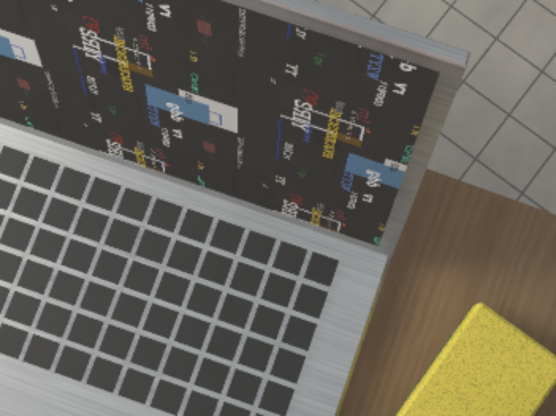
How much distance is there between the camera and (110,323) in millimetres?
543

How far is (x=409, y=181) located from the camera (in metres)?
0.456

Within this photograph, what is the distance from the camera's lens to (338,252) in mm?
541

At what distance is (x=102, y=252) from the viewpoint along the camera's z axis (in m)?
0.548

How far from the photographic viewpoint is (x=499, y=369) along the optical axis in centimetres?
51.2

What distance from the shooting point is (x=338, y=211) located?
510 mm

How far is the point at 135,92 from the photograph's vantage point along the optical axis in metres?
0.473

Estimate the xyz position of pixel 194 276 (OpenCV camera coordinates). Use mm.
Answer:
(-47, 39, 544)

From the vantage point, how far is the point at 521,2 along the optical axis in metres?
0.570

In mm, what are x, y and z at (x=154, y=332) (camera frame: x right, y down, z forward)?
(-69, 70, 539)

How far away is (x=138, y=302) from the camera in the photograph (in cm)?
54.2
